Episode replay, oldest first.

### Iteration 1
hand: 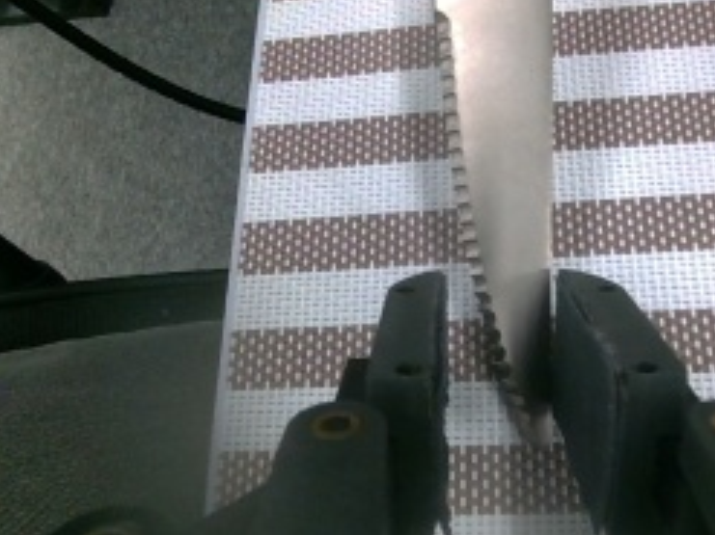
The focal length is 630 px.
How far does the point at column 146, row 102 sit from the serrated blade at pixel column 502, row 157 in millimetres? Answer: 1052 millimeters
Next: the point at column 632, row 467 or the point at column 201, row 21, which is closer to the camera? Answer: the point at column 632, row 467
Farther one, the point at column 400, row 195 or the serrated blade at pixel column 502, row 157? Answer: the point at column 400, row 195

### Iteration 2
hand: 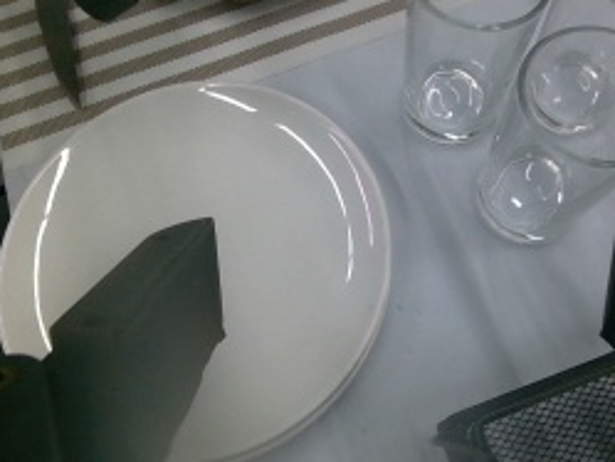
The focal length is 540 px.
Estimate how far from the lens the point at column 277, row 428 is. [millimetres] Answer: 249 millimeters
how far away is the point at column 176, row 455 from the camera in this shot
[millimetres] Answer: 253 millimeters
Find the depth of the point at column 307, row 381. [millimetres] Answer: 260 millimeters
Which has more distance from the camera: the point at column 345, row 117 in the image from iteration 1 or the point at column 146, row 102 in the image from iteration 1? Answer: the point at column 146, row 102 in the image from iteration 1
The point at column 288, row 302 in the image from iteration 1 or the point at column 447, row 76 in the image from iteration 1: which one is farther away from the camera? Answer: the point at column 288, row 302 in the image from iteration 1
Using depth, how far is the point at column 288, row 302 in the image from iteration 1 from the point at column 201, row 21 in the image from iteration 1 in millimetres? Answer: 1073 millimeters
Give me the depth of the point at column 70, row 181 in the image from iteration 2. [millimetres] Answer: 312 millimeters
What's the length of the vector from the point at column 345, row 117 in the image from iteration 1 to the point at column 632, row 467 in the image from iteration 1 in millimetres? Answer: 94 millimeters
